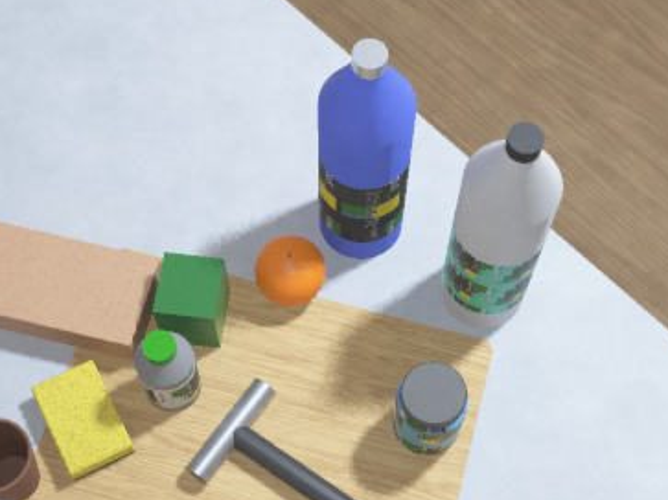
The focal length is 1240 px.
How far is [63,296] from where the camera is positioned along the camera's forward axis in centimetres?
122.7

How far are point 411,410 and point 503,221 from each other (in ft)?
0.657

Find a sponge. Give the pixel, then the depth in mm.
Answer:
[83,420], 1191 mm

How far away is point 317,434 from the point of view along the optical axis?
1.212m

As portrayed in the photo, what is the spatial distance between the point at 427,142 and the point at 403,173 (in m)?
0.196

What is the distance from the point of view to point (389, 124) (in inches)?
42.29

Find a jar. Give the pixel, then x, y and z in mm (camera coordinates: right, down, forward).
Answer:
[429,409], at (87, 145, 1122)

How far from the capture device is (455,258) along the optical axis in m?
1.164

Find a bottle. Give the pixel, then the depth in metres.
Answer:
(499,227), 1.052 metres

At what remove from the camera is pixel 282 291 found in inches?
48.08

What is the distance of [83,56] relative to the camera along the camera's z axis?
1397 mm

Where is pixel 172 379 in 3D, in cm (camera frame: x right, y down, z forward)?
(-14.9, 12.0, 114.7)

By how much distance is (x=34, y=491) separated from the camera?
3.881 feet

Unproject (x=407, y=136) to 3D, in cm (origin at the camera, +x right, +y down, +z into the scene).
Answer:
(6.6, -10.1, 110.3)

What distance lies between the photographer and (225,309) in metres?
1.255
